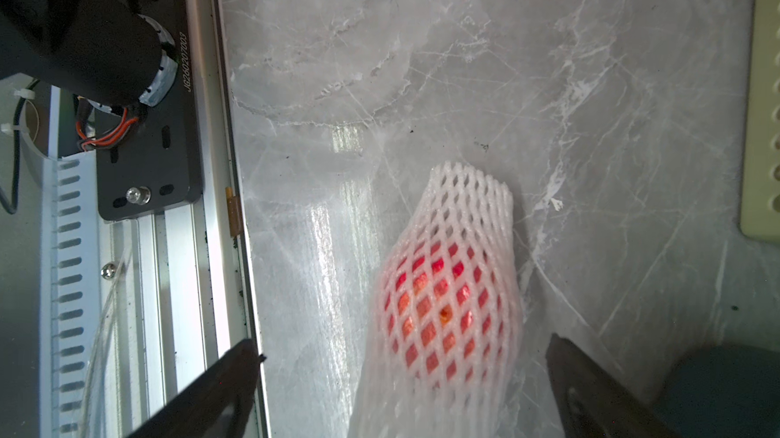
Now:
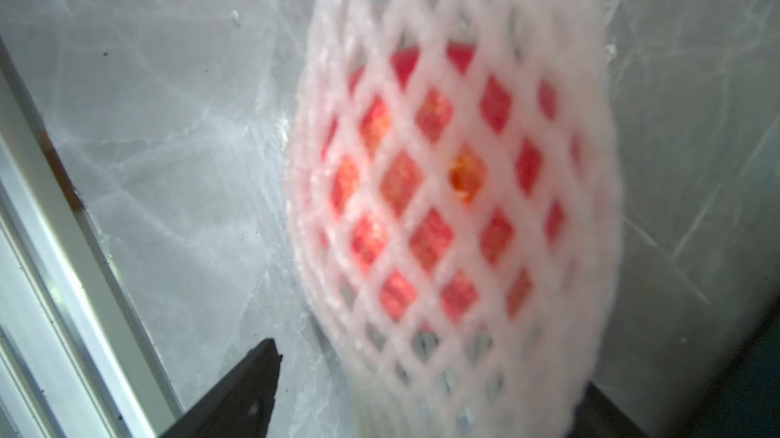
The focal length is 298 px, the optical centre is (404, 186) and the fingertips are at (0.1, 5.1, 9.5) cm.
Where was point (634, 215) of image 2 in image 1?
[574, 303]
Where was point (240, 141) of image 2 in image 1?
[347, 215]
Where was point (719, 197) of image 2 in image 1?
[626, 300]
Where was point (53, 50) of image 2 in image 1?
[261, 150]
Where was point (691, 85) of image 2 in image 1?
[605, 230]
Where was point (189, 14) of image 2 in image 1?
[336, 146]
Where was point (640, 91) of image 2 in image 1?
[576, 228]
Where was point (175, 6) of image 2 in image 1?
[331, 141]
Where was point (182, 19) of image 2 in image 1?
[332, 147]
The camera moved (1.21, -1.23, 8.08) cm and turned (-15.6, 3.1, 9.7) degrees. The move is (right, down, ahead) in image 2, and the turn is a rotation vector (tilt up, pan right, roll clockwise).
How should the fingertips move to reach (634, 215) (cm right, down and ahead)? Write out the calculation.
Match in image 1: (574, 303)
Lens distortion: small
Corrected for the turn = (574, 303) rotated by (15.6, -3.1, -9.7) degrees = (554, 189)
Disparity in x = 554 - 634 = -80 px
Pixels from centre = 554 - 404 = 150 px
Depth = (focal length * move right - pixels from centre * move ahead) / disparity = (298 * 1.21 - 150 * 8.08) / (-80) = (360.58 - 1212) / (-80) = -851.42 / (-80) = 10.6 cm
Right of the camera = (x - centre x) * depth / focal length = (634 - 404) * 10.6 / 298 = 8.2 cm
Down from the camera = (y - centre y) * depth / focal length = (215 - 186) * 10.6 / 298 = 1.0 cm
From the fingertips = (right, down, depth) - fingertips = (8.2, 1.0, 10.6) - (0.1, 5.1, 9.5) = (8.1, -4.1, 1.1) cm
If I closed now, would that point be between the fingertips? no
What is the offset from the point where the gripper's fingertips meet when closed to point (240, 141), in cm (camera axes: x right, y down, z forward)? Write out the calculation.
Match in image 1: (347, 215)
Lens distortion: small
Corrected for the turn = (347, 215) rotated by (15.6, -3.1, -9.7) degrees = (329, 144)
Disparity in x = 329 - 240 = 89 px
Pixels from centre = 329 - 404 = -75 px
Depth = (focal length * move right - pixels from centre * move ahead) / disparity = (298 * 1.21 - (-75) * 8.08) / 89 = (360.58 - (-606)) / 89 = 966.58 / 89 = 10.9 cm
Right of the camera = (x - centre x) * depth / focal length = (240 - 404) * 10.9 / 298 = -6.0 cm
Down from the camera = (y - centre y) * depth / focal length = (141 - 186) * 10.9 / 298 = -1.6 cm
From the fingertips = (right, down, depth) - fingertips = (-6.0, -1.6, 10.9) - (0.1, 5.1, 9.5) = (-6.1, -6.7, 1.4) cm
If I closed now, would that point be between the fingertips? no
